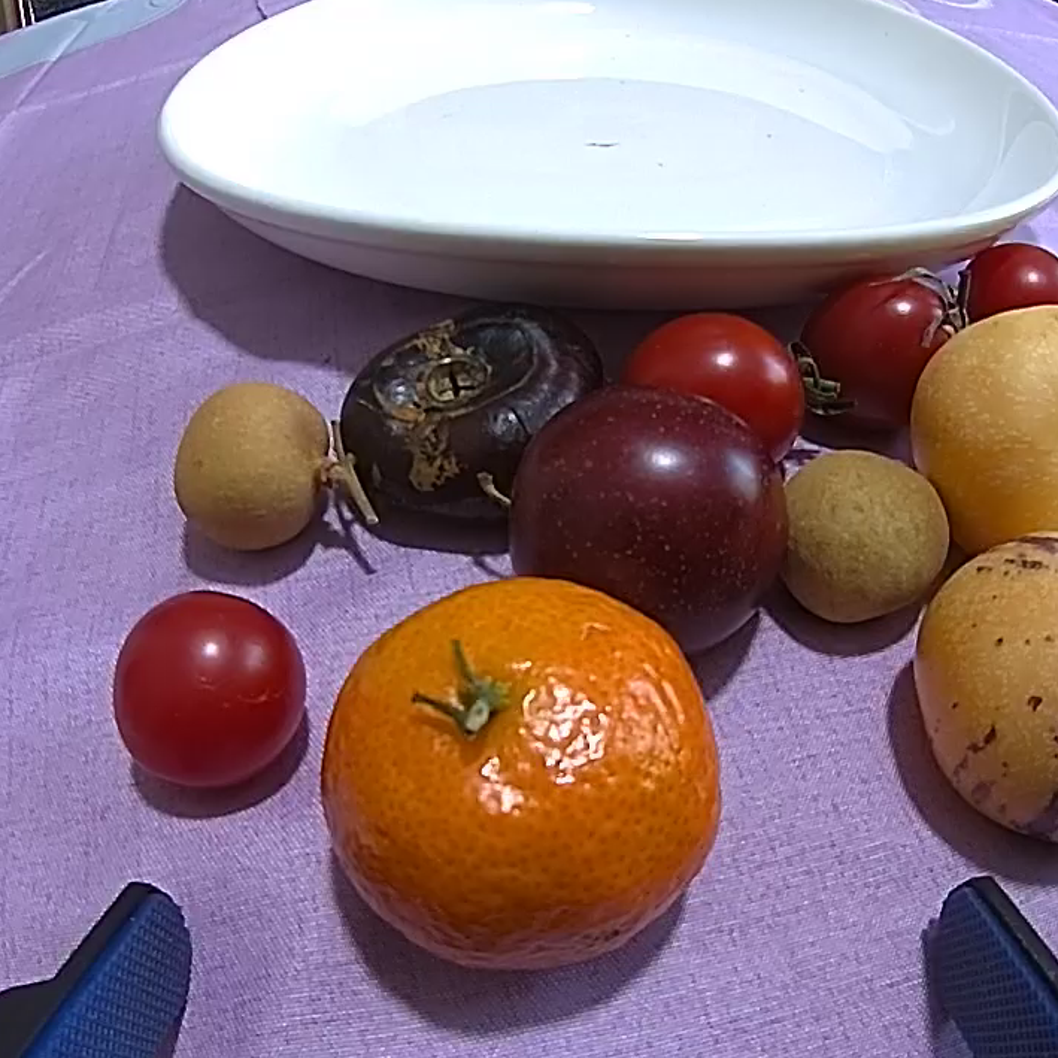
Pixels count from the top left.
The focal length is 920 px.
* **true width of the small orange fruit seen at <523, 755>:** 4.3 cm
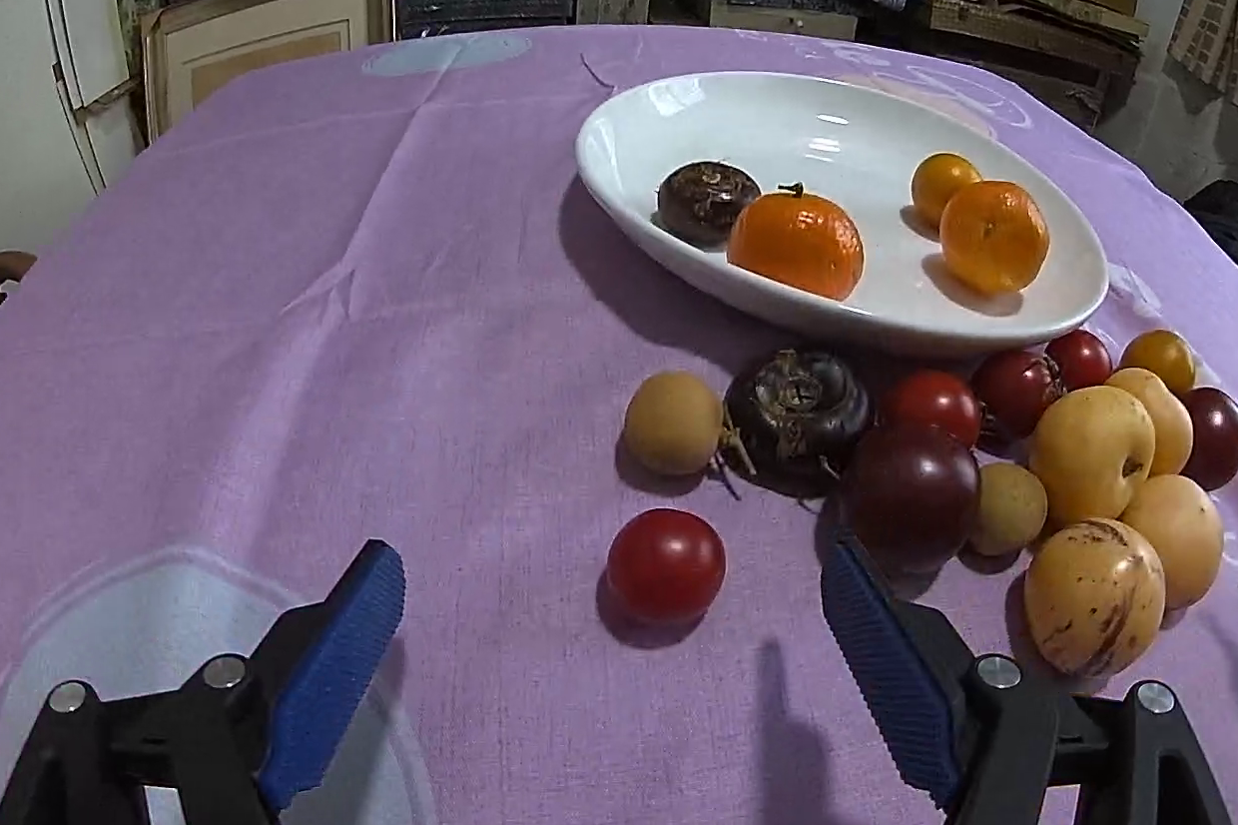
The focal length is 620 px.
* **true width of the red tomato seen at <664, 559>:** 2.6 cm
